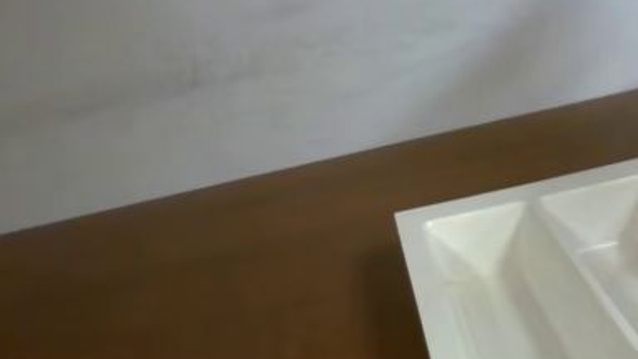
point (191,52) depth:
23 inches.
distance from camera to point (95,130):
24 inches.
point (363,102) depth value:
24 inches.
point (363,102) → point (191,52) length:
7 inches.
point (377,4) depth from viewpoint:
22 inches.
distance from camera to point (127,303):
18 inches.
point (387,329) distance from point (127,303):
9 inches.
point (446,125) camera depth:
24 inches.
